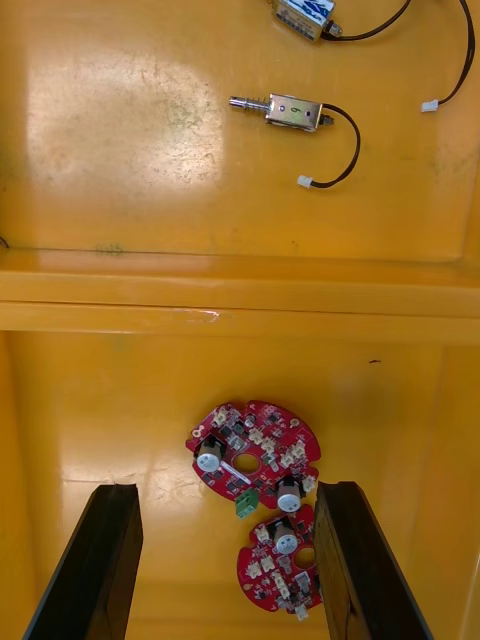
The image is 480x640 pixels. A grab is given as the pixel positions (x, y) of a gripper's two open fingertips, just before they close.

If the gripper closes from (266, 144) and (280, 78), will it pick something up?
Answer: Yes

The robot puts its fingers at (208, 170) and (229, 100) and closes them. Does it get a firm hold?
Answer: No

